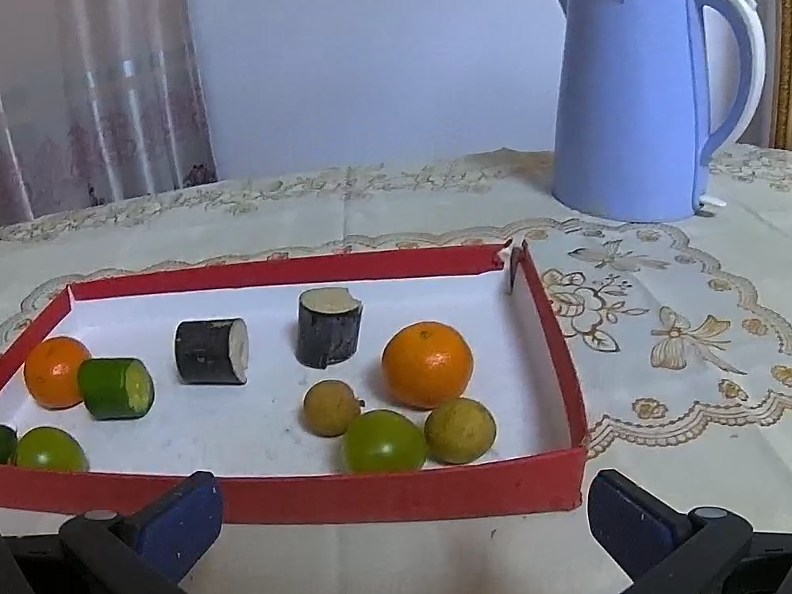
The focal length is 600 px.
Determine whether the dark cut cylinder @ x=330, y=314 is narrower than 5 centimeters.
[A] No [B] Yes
B
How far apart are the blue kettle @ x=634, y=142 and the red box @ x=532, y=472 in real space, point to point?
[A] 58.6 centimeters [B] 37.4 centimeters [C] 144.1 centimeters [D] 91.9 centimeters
B
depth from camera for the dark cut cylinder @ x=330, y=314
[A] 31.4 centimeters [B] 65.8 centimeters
A
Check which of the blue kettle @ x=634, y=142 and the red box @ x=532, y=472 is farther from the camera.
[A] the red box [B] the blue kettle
B
